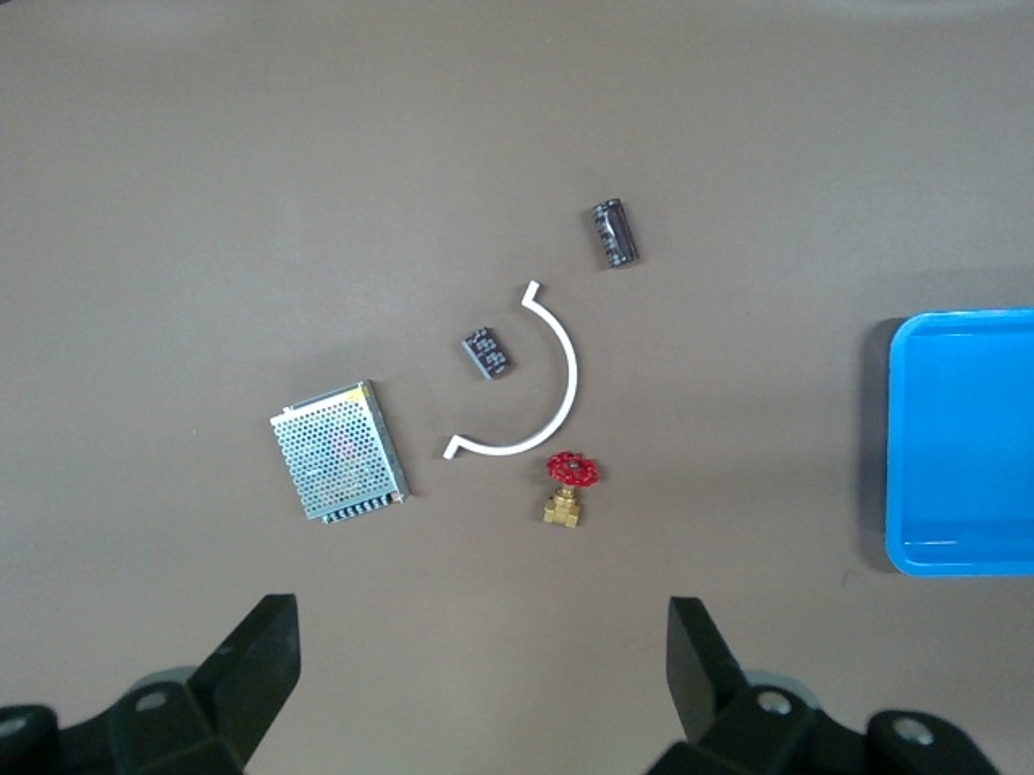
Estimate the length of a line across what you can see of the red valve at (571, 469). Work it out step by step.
Physical size: about 4.9 cm
Edges: (548, 469), (596, 469)
Size in the image = 596 - 548 = 48 px
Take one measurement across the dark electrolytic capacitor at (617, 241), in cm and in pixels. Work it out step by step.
Physical size: about 6.4 cm
Edges: (605, 203), (625, 266)
Size in the image = sqrt((625 - 605)^2 + (266 - 203)^2) = 66 px
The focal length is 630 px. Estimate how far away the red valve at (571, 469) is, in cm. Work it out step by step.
Distance = focal length * physical size / size in the image = 630 * 4.9 / 48 = 64.3 cm
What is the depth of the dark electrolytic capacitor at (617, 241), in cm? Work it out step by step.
Distance = focal length * physical size / size in the image = 630 * 6.4 / 66 = 61.1 cm
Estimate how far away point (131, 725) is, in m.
0.098
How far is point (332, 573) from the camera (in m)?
0.676
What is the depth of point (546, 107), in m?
0.619
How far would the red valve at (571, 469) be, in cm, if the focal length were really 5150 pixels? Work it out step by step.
Distance = focal length * physical size / size in the image = 5150 * 4.9 / 48 = 525.7 cm
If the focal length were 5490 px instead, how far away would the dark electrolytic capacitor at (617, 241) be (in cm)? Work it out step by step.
Distance = focal length * physical size / size in the image = 5490 * 6.4 / 66 = 532.4 cm
